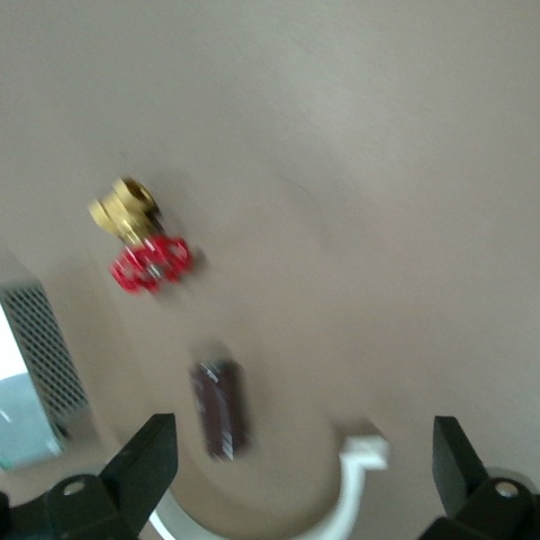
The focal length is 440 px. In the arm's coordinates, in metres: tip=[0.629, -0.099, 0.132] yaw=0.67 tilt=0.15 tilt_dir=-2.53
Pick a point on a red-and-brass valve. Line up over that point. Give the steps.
Red-and-brass valve: at (152, 259)
Spot straight below the gripper: (347, 349)
Error right in the picture ~ -0.117 m
Error up in the picture ~ 0.066 m
Picture right, in the arm's axes = (cos(yaw), sin(yaw)) = (cos(0.67), sin(0.67)) = (0.784, 0.621)
Picture up, in the arm's axes = (-sin(yaw), cos(yaw)) = (-0.621, 0.784)
Move = error right * picture right + error up * picture up = -0.117 * (0.784, 0.621) + 0.066 * (-0.621, 0.784) = (-0.133, -0.021) m
Goal = tip + move = (0.629, -0.099) + (-0.133, -0.021) = (0.496, -0.120) m
Length of the move = sqrt((-0.133)**2 + (-0.021)**2) = 0.135 m
Already lined up (within 0.02 m)? 0.135 >= 0.02, so no
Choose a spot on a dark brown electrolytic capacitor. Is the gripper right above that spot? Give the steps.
Dark brown electrolytic capacitor: at (217, 379)
Spot straight below the gripper: (347, 349)
Error right in the picture ~ -0.090 m
Error up in the picture ~ -0.020 m
Picture right, in the arm's axes = (cos(yaw), sin(yaw)) = (cos(0.67), sin(0.67)) = (0.784, 0.621)
Picture up, in the arm's axes = (-sin(yaw), cos(yaw)) = (-0.621, 0.784)
Move = error right * picture right + error up * picture up = -0.090 * (0.784, 0.621) + (-0.020) * (-0.621, 0.784) = (-0.058, -0.072) m
Goal = tip + move = (0.629, -0.099) + (-0.058, -0.072) = (0.571, -0.171) m
Length of the move = sqrt((-0.058)**2 + (-0.072)**2) = 0.092 m
Lined up (within 0.02 m)? 0.092 >= 0.02, so no
